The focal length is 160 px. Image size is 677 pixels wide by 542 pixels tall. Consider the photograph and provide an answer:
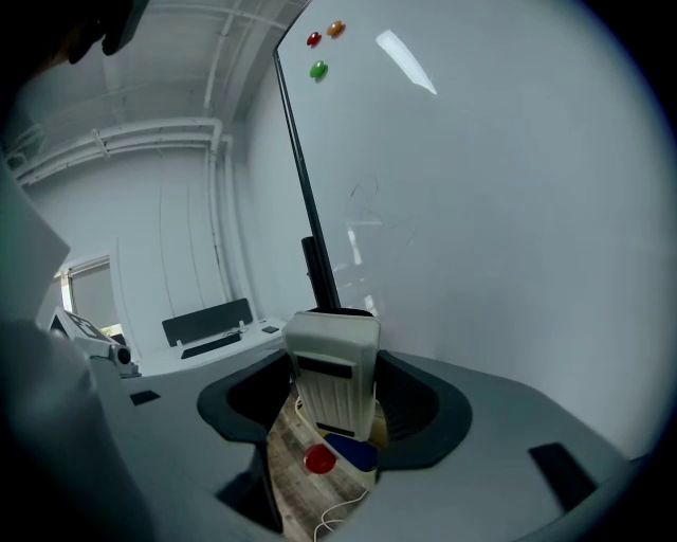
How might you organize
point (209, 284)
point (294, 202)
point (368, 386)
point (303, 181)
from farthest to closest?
point (209, 284)
point (294, 202)
point (303, 181)
point (368, 386)

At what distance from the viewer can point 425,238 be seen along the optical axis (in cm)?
10.9

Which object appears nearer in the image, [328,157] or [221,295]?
[328,157]

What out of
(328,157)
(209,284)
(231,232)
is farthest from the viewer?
(231,232)

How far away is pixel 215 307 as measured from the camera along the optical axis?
48.07 inches

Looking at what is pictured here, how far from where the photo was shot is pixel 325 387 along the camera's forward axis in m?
0.080

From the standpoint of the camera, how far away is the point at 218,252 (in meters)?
1.370

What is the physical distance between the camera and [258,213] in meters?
1.451

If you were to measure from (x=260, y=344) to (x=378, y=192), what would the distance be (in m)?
1.132

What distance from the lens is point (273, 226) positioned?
1222 millimetres

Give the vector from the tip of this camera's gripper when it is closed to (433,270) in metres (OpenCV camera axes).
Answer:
(0.080, -0.055, 0.003)

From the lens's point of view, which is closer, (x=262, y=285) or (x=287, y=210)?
(x=287, y=210)

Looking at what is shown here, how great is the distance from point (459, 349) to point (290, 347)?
0.414ft

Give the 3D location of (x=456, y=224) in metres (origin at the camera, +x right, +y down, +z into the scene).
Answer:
(0.081, -0.032, 0.090)

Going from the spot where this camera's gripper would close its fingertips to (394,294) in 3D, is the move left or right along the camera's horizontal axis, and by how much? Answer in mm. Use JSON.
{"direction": "right", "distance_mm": 60}

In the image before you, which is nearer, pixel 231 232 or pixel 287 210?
pixel 287 210

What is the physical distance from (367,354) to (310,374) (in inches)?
1.45

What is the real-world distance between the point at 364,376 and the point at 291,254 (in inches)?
41.78

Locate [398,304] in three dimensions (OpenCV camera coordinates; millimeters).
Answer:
(57, 29, 139)

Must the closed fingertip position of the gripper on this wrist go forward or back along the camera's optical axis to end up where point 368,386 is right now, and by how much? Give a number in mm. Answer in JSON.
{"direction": "back", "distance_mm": 30}

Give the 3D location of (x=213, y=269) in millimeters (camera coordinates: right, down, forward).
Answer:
(-1184, -33, 1330)

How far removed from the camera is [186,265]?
3.882ft

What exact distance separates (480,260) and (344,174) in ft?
0.479

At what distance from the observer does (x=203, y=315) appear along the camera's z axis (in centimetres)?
114.1

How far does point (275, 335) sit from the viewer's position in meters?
1.040

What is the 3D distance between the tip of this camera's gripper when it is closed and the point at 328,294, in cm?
10.9

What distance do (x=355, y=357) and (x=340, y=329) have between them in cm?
1.5
